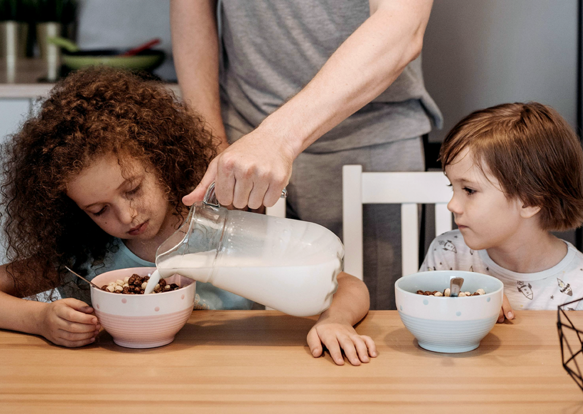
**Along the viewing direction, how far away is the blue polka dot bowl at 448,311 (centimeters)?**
119 cm

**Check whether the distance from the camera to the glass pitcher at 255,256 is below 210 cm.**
yes

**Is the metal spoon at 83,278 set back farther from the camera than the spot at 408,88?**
no

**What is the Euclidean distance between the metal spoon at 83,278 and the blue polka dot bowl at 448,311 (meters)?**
0.52 m

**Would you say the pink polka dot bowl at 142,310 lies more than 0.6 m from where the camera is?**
yes

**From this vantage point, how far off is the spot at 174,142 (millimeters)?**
1542 mm

